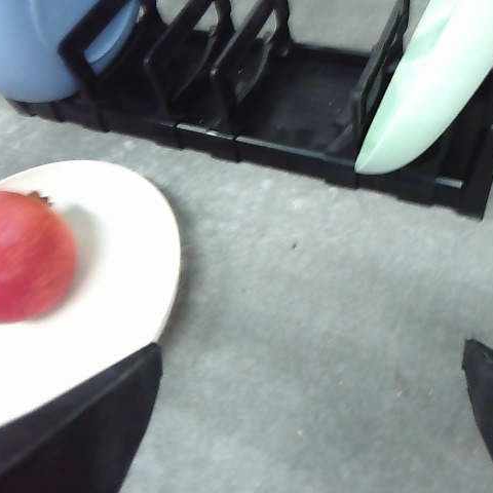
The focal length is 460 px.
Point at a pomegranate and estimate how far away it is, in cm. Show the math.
Position in the image: (21, 258)
Edges: (26, 193), (26, 319)
Apparent size = 319 - 193 = 126 px
Actual size: about 7.4 cm
Depth = focal length * actual size / apparent size = 460 * 7.4 / 126 = 27.0 cm
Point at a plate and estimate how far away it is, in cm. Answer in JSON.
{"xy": [129, 267], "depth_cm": 31.1}
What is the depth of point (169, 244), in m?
0.307
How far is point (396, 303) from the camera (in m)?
0.271
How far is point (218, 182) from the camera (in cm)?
33.7
